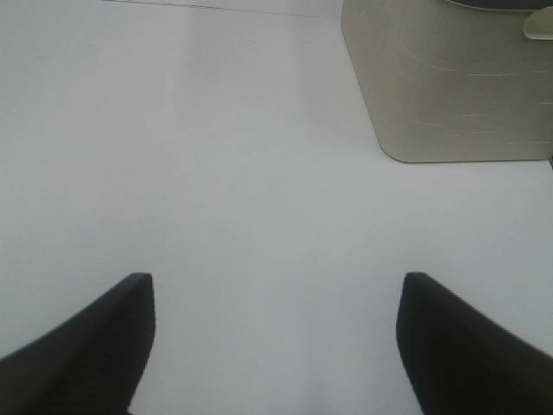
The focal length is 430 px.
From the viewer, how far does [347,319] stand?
1.180 feet

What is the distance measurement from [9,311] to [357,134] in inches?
15.06

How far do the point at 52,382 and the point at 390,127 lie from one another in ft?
1.428

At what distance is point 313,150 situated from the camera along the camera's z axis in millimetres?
486

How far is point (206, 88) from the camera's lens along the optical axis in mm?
547

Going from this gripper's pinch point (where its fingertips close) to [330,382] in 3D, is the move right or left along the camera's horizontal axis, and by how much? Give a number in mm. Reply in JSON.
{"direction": "right", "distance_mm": 40}

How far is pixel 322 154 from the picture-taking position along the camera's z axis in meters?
0.483

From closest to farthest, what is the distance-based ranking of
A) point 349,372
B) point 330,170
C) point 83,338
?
1. point 83,338
2. point 349,372
3. point 330,170

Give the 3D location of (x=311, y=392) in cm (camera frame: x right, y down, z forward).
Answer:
(2.6, 14.8, 32.3)

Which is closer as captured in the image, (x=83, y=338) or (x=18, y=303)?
(x=83, y=338)

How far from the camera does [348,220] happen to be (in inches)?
16.74

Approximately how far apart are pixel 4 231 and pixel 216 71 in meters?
0.310

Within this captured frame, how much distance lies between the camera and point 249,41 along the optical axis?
0.621m

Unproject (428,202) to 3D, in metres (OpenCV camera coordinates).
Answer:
(0.155, 0.010, 0.443)

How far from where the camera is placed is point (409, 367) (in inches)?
4.45

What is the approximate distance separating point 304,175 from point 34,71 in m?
0.367

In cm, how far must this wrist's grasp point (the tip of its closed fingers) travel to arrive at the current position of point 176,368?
24.6

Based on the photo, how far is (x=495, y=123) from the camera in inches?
16.94

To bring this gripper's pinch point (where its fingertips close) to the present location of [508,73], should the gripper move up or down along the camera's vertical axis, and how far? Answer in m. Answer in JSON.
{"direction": "up", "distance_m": 0.135}

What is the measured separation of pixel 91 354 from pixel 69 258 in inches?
13.22

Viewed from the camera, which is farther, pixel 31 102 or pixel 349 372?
pixel 31 102

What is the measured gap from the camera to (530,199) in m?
0.451

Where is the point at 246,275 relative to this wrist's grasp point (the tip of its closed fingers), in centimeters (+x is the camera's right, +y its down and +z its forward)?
(-2.7, 4.2, 26.3)

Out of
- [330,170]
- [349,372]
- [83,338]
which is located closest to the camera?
[83,338]

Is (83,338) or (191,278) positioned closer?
(83,338)

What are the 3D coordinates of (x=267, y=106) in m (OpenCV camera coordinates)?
(-0.011, -0.106, 0.531)

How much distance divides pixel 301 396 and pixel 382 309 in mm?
99
